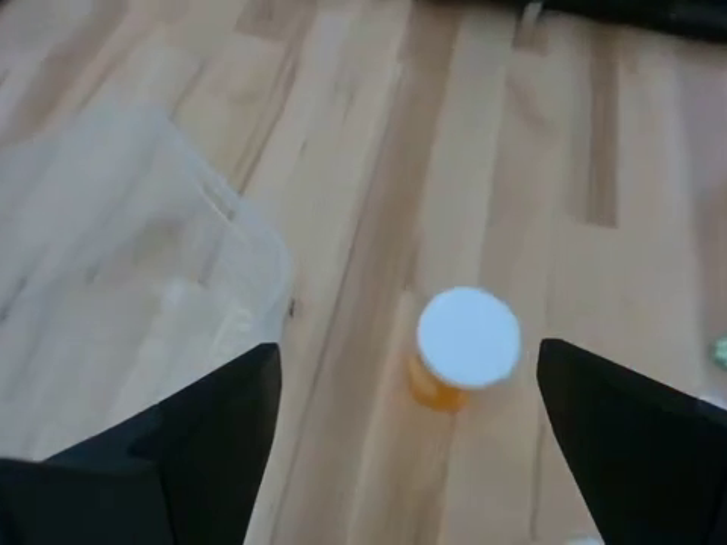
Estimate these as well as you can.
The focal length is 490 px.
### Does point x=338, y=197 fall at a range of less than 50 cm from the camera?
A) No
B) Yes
B

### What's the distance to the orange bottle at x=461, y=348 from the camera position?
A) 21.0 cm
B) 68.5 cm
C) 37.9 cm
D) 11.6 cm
A

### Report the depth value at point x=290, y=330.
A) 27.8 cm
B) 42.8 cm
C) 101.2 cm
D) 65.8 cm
A

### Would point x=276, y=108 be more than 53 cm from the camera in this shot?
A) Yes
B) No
B

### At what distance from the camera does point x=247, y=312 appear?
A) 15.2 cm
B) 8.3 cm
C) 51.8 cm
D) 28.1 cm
D

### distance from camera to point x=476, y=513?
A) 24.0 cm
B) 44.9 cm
A

